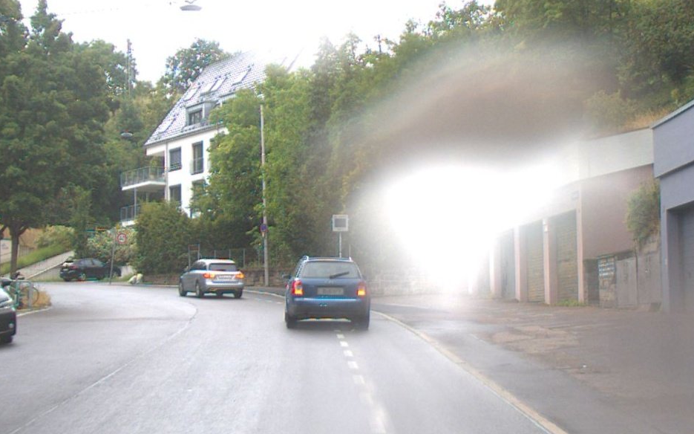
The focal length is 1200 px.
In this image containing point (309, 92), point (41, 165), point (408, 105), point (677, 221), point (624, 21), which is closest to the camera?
point (677, 221)

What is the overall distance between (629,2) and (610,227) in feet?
42.7

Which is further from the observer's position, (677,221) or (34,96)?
(34,96)

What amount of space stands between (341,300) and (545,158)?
13098mm

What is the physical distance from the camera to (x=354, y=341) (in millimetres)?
20495

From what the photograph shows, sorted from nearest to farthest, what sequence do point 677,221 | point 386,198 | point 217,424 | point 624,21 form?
1. point 217,424
2. point 677,221
3. point 624,21
4. point 386,198

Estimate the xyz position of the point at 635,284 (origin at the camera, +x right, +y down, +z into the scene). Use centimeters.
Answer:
(669, 148, 2768)

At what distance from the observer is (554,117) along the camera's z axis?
4775 centimetres

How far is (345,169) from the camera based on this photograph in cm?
5038

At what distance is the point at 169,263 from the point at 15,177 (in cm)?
2652

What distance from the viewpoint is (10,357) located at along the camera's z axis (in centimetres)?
1768

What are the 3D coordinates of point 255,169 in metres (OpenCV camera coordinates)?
(-5.03, -2.46, 66.18)

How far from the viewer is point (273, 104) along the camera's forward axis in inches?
2717

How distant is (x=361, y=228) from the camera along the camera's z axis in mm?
48828

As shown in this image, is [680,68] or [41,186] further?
[41,186]

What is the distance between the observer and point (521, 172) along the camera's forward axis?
3736cm

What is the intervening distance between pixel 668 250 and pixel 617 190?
7.23m

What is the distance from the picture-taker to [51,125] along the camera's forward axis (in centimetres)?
4385

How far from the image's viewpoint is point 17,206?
4320 cm

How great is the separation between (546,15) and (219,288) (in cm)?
1649

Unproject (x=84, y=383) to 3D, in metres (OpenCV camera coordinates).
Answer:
(-2.95, 1.79, 13.46)

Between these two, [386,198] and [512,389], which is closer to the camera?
[512,389]

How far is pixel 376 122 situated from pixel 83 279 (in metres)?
31.5
